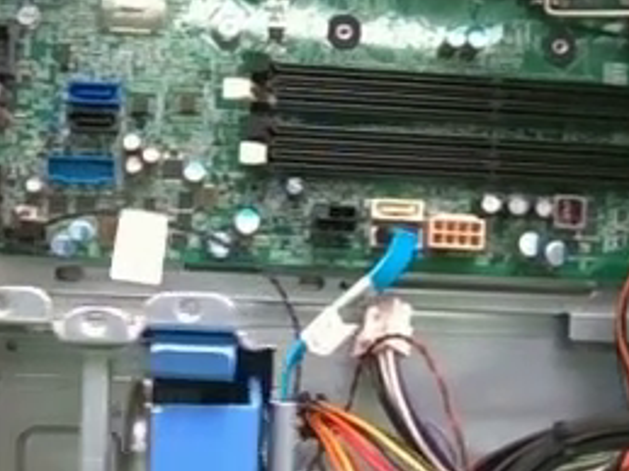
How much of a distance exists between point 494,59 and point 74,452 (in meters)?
0.20

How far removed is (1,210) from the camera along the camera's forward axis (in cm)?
32.8

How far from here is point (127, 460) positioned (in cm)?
19.5

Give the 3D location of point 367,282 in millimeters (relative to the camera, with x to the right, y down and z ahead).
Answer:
(16, 15, 287)

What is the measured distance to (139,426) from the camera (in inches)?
7.69

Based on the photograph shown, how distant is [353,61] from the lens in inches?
13.44

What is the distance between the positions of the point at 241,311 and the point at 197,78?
0.266ft

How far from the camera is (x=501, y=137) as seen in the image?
1.116 feet

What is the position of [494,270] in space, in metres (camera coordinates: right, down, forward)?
(0.063, 0.013, 0.342)

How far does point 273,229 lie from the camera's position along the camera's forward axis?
0.33 metres

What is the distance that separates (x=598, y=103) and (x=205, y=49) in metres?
0.14

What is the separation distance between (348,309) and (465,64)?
0.353 ft

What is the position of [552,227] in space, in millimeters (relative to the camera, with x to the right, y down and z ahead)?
(84, -2, 342)

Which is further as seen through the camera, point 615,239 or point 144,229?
point 615,239

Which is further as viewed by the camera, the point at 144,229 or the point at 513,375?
the point at 513,375

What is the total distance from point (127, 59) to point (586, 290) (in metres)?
0.18

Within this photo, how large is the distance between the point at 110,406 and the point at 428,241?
16.3 cm

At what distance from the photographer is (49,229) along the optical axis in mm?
326

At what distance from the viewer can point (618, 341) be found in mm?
332

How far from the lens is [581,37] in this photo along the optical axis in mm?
349
